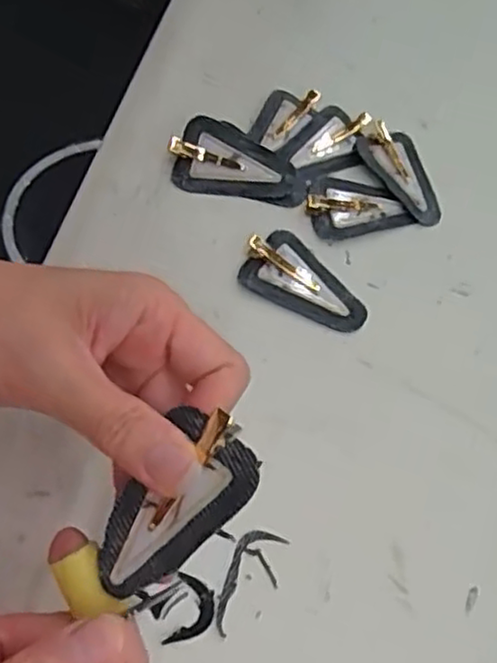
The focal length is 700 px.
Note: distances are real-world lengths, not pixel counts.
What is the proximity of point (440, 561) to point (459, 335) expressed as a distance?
11.3 centimetres

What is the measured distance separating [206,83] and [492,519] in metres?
0.29

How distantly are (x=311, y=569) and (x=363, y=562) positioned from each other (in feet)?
0.08

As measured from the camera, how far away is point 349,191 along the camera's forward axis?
395 millimetres

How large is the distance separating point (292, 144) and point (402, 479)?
199 millimetres

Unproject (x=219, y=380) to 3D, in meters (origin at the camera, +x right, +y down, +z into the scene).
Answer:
(-0.010, 0.017, 0.251)

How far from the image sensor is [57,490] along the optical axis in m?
0.31

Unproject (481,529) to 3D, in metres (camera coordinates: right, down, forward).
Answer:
(0.105, 0.088, 0.320)

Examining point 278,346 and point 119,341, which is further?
point 278,346

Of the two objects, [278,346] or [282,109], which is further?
[282,109]

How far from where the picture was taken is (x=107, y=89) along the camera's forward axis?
1764mm

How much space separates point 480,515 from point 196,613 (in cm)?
13.3

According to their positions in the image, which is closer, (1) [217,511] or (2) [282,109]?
(1) [217,511]

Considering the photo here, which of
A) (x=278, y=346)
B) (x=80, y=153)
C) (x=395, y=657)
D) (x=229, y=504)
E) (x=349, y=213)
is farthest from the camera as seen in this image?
(x=80, y=153)

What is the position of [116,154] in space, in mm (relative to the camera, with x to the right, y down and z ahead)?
(-74, -100, 393)

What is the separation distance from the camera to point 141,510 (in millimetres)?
236

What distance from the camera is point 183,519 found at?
0.23 metres

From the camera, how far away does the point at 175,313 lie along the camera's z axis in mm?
253

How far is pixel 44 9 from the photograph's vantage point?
5.738ft

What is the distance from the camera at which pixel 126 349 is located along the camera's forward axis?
255 millimetres

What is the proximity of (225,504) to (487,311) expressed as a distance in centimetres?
20.9

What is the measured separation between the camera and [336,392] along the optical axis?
34.1 cm

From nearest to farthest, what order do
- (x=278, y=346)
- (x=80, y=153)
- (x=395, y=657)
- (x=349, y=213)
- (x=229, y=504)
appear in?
(x=229, y=504)
(x=395, y=657)
(x=278, y=346)
(x=349, y=213)
(x=80, y=153)
